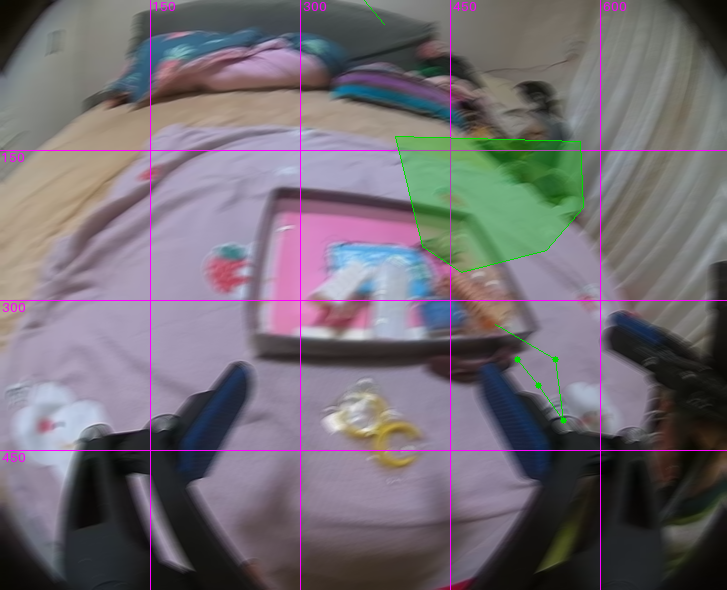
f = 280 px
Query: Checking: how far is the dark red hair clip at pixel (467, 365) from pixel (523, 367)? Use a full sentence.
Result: distance from the dark red hair clip at pixel (467, 365) to pixel (523, 367) is roughly 10.0 cm
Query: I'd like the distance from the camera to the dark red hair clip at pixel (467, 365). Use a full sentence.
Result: The range from the camera to the dark red hair clip at pixel (467, 365) is 24.4 cm.
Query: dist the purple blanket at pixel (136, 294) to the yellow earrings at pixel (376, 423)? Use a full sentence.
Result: The distance from the purple blanket at pixel (136, 294) to the yellow earrings at pixel (376, 423) is 26.7 cm.
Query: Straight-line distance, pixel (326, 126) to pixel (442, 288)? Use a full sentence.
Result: The estimated distance from pixel (442, 288) to pixel (326, 126) is 60.8 cm.
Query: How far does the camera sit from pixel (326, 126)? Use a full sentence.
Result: In camera coordinates, pixel (326, 126) has a depth of 67.2 cm.
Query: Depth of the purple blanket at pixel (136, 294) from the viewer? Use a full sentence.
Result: The purple blanket at pixel (136, 294) appears at a camera distance of 22.2 cm.
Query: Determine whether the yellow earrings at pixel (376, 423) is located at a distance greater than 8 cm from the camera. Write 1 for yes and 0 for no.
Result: 1
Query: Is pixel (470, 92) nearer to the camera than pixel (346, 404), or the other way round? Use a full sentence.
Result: Of pixel (346, 404) and pixel (470, 92), the shallower in depth is pixel (346, 404).
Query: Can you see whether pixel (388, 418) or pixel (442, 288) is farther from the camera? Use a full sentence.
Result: From the camera's viewpoint, the farther of pixel (388, 418) and pixel (442, 288) is pixel (442, 288).
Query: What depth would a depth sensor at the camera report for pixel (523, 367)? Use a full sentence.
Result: The estimated depth of pixel (523, 367) from the camera is 28.1 cm.
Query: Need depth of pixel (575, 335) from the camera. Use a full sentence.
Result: The range from the camera to pixel (575, 335) is 33.8 cm.
